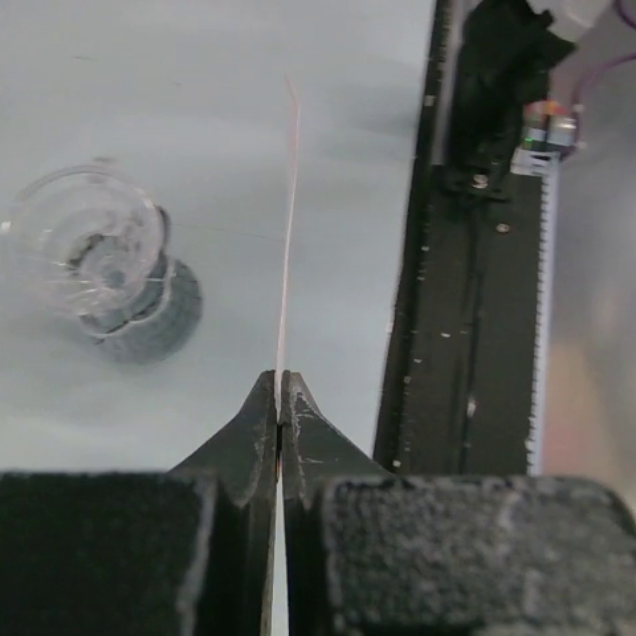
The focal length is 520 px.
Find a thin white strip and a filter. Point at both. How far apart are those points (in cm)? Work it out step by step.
Thin white strip: pixel (292, 135), depth ≈ 56.2 cm
Filter: pixel (84, 232), depth ≈ 38.5 cm
Gap in the image plane ≈ 20.7 cm
Depth gap = 56.2 - 38.5 = 17.7 cm
Straight-line distance = sqrt(gap in the image plane^2 + depth gap^2) = sqrt(20.7^2 + 17.7^2) = 27.2 cm
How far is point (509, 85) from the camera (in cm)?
45.4
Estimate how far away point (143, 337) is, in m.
0.435
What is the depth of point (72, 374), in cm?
48.5
